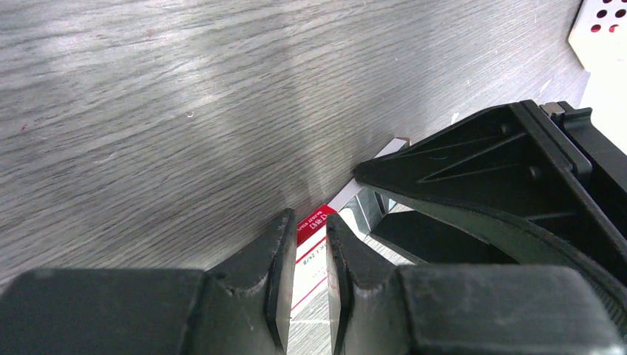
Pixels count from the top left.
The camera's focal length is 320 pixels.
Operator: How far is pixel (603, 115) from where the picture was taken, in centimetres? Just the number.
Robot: 60
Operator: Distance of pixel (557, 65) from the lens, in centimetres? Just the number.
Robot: 39
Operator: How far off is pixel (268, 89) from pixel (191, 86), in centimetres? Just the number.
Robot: 3
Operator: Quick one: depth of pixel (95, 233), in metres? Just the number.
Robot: 0.10
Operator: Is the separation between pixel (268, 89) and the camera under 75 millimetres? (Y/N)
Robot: N
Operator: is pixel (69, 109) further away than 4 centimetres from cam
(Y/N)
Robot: Y
